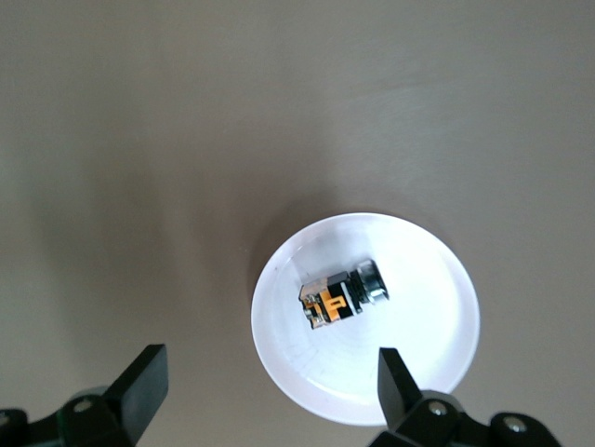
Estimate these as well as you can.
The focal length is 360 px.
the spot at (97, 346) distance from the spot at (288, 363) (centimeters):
19.2
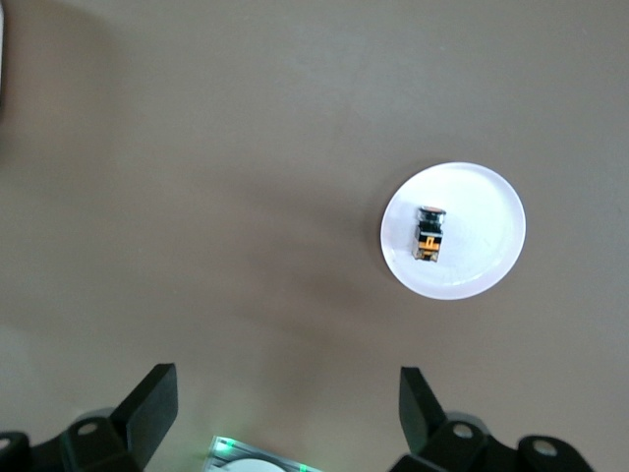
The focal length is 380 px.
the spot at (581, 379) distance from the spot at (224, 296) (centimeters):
54.3
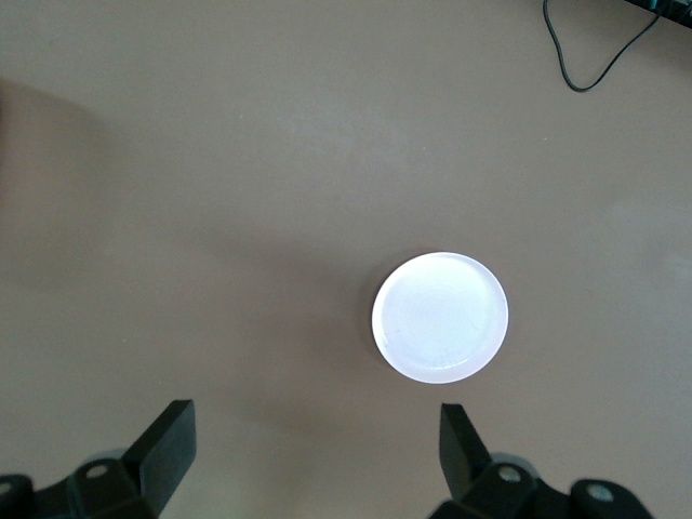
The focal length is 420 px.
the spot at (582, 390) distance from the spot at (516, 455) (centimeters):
13.7
